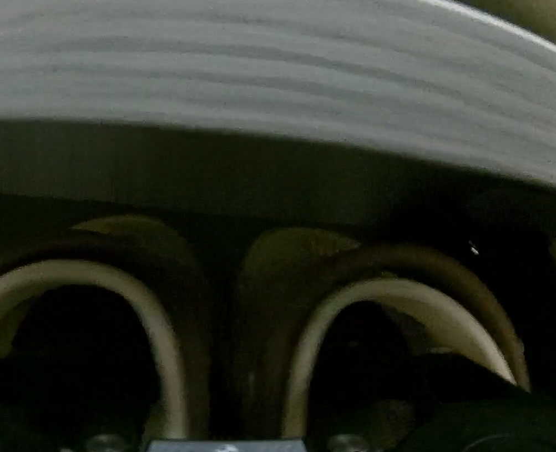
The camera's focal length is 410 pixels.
What's the camera's distance to point (120, 442) in meters? Answer in JSON.
=> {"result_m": 0.05}
Please tell me the depth of point (492, 406) as seen from the camera. [meters] Answer in JSON.
=> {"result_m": 0.06}
Estimate, in the real 3D scene, the distance from point (151, 449) to point (105, 429). [meters] Answer in JSON.
=> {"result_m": 0.01}
